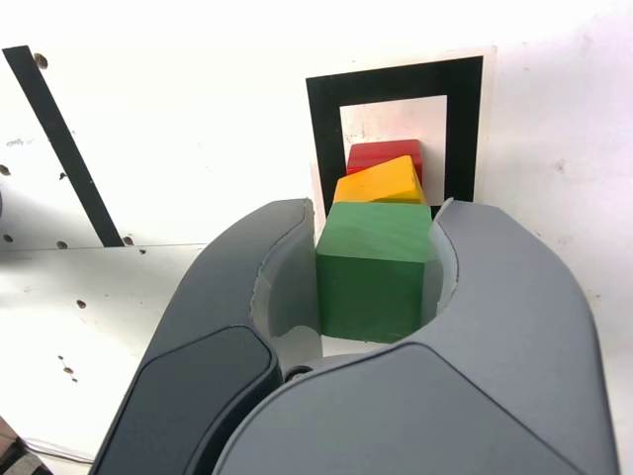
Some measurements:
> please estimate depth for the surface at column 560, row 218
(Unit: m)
0.244 meters
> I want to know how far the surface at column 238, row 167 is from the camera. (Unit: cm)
26.0 centimeters
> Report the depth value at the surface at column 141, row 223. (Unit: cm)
29.9 centimeters
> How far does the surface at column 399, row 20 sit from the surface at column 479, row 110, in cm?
6.7 centimeters
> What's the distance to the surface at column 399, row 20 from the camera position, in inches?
7.9 inches
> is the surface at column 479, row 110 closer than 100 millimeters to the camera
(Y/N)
N
